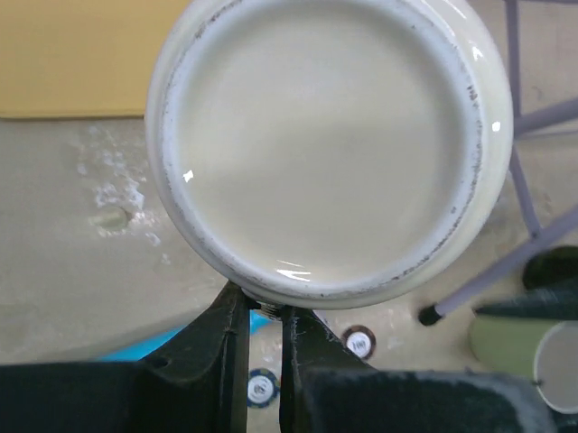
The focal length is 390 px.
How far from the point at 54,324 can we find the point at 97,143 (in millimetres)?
169

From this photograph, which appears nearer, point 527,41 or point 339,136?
point 339,136

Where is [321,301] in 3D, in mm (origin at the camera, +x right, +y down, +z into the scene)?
(8, 21, 96)

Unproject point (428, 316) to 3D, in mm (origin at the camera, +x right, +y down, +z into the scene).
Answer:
(149, 107, 412)

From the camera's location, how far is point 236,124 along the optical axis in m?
0.085

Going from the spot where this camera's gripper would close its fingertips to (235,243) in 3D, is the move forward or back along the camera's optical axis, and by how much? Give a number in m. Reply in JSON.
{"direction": "back", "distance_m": 0.055}

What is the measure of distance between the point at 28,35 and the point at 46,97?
5.8 cm

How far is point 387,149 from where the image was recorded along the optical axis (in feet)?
0.272

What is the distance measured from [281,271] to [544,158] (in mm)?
494

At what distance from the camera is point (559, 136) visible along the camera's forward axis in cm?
47.3

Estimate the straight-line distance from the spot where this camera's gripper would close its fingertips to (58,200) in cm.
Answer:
28.9

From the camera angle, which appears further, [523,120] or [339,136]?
[523,120]

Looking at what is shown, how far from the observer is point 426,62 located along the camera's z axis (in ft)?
0.254

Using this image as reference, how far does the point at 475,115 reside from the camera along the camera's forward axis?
3.06 inches

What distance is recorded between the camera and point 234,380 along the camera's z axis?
2.74 inches

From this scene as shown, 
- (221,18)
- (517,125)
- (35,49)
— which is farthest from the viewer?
(517,125)

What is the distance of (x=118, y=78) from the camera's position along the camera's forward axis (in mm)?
363

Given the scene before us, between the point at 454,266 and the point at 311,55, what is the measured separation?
0.411 meters

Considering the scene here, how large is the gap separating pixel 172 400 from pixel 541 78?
56.7 cm

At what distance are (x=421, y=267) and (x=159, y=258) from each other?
1.057 ft

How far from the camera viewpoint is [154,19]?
0.372 meters

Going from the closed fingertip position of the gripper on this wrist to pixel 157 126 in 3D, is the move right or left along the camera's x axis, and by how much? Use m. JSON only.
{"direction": "left", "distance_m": 0.021}

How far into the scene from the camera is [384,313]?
0.417m

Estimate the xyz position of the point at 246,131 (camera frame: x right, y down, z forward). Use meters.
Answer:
(-0.009, -0.019, 0.085)

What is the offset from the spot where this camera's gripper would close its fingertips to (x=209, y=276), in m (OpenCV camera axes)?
(-0.070, 0.033, 0.229)

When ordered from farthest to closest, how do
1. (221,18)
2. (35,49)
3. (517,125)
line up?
(517,125), (35,49), (221,18)

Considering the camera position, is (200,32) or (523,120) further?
(523,120)
